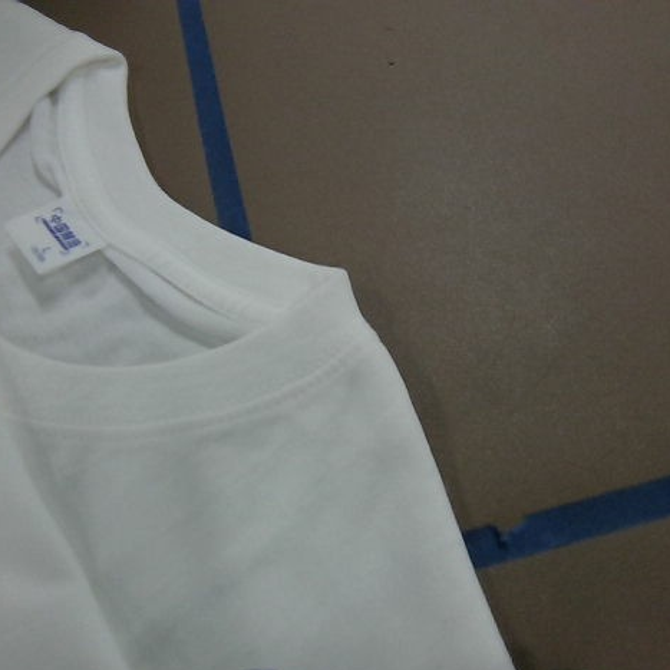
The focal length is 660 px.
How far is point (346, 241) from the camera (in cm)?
22.3
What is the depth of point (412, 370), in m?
0.198
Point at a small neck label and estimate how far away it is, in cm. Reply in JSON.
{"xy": [52, 236], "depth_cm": 23.2}
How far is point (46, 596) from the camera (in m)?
0.168
